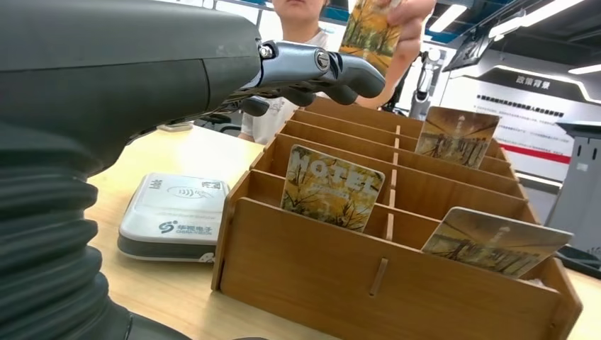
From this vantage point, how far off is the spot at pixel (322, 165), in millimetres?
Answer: Approximately 162mm
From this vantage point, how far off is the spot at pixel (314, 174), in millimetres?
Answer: Approximately 166mm
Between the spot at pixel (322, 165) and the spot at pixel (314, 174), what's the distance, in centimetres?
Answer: Approximately 0.7cm
